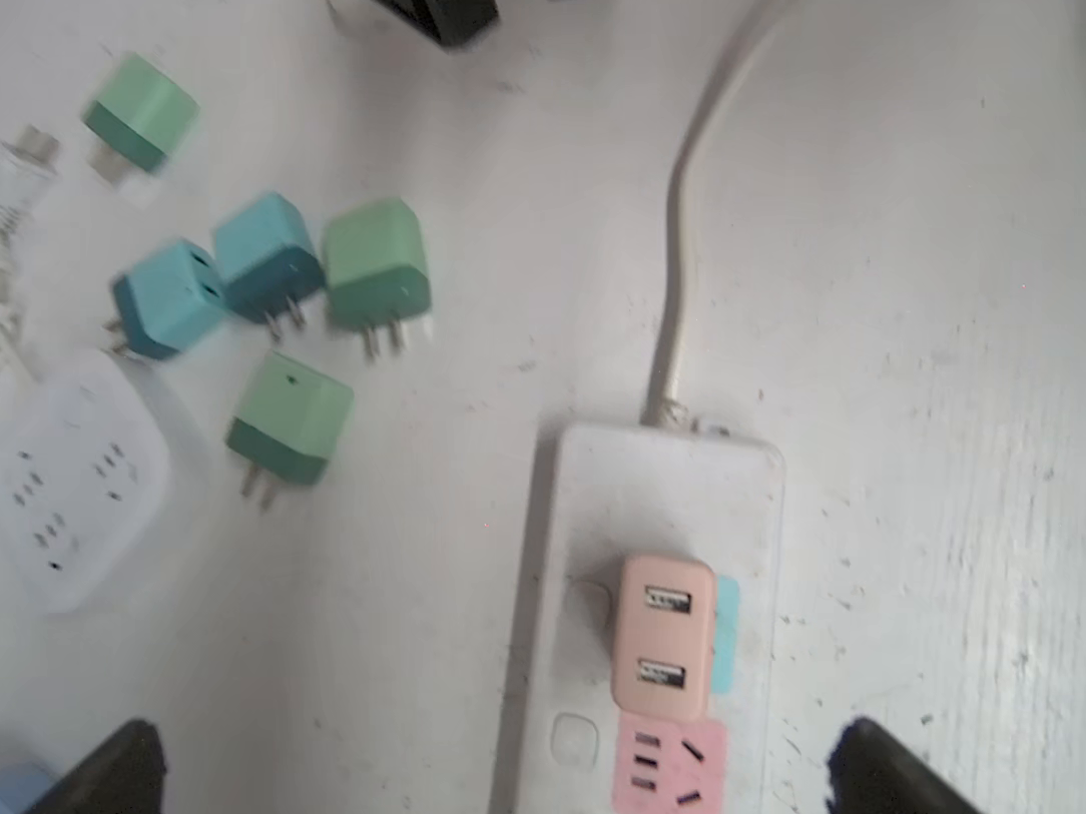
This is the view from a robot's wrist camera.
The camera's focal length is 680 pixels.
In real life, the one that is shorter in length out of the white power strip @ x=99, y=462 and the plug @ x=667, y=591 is the plug.
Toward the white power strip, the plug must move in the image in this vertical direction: up.
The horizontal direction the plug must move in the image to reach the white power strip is left.
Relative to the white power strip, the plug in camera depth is closer.
